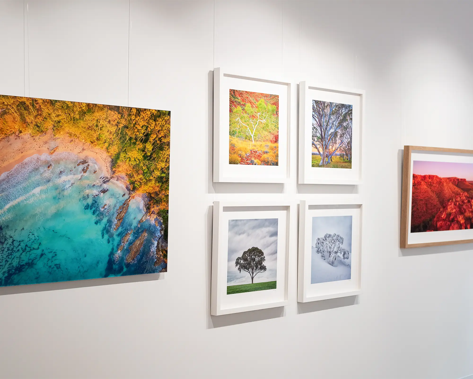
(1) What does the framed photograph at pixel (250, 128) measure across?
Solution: 0.4 m.
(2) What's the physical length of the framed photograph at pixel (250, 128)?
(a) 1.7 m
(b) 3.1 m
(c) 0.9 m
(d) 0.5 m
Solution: d
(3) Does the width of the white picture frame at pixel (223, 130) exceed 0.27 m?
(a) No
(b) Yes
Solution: b
